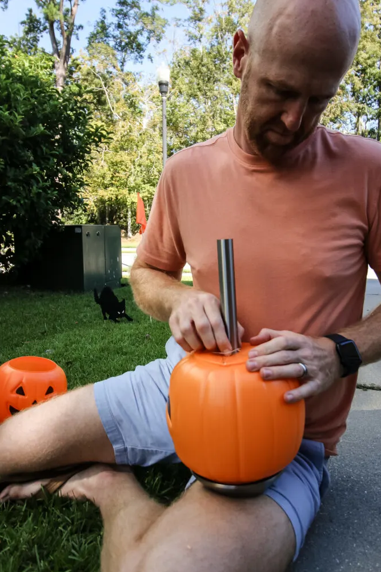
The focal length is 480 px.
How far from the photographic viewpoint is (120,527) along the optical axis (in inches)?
59.4

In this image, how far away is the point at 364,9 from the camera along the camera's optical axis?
24.4 meters

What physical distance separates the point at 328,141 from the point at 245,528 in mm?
1230

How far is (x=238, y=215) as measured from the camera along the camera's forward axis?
1.63m

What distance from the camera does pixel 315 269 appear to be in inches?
60.1

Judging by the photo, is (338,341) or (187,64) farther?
(187,64)

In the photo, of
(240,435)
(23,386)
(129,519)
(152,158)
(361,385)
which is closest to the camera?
(240,435)

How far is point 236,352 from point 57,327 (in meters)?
4.23

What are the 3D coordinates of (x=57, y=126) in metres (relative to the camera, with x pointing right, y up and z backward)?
(-2.11, 2.52, -7.57)

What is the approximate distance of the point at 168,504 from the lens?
1814 mm

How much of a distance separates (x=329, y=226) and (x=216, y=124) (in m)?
28.7

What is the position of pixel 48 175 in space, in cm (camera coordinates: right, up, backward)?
(-223, 174, -753)

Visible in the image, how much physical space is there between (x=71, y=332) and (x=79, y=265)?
328 cm

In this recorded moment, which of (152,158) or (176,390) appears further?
(152,158)

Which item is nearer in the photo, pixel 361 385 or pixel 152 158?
pixel 361 385

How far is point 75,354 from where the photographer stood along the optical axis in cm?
403

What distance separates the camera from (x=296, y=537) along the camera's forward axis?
1.37 meters

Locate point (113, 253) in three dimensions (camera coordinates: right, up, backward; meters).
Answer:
(-1.47, 0.62, -9.11)

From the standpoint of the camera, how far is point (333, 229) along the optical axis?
1.56m

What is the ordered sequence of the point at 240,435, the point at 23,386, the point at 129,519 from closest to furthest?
the point at 240,435 → the point at 129,519 → the point at 23,386

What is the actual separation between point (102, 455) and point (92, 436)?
0.36ft

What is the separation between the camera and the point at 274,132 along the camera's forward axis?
1508 mm

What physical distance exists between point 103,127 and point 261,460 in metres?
7.81
